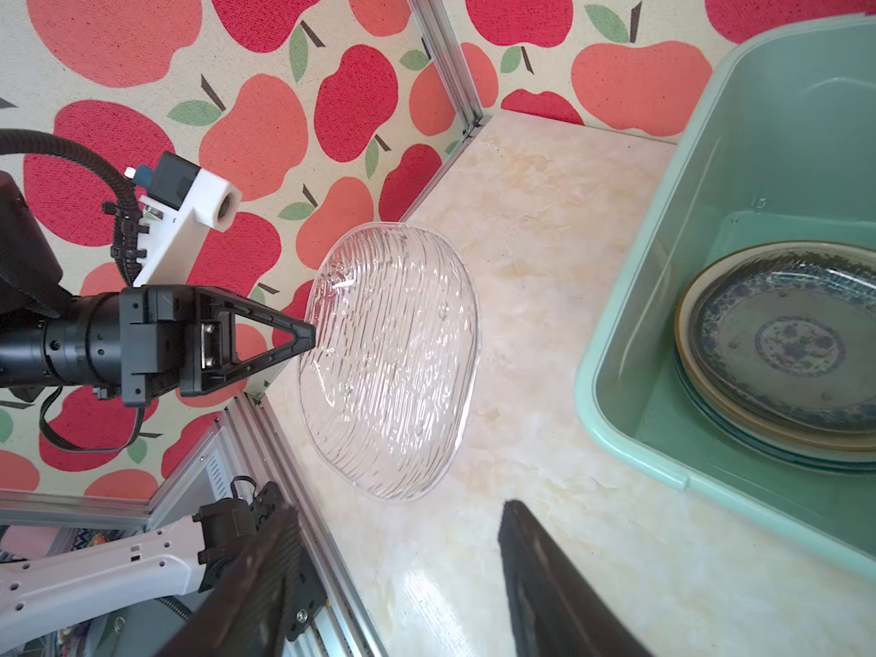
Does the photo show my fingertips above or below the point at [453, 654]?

above

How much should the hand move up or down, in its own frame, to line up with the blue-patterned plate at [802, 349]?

down: 8.7 cm

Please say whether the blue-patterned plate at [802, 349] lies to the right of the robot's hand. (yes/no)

yes

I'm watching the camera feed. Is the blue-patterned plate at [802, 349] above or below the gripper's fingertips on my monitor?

above

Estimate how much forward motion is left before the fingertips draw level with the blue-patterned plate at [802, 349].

20.9 cm

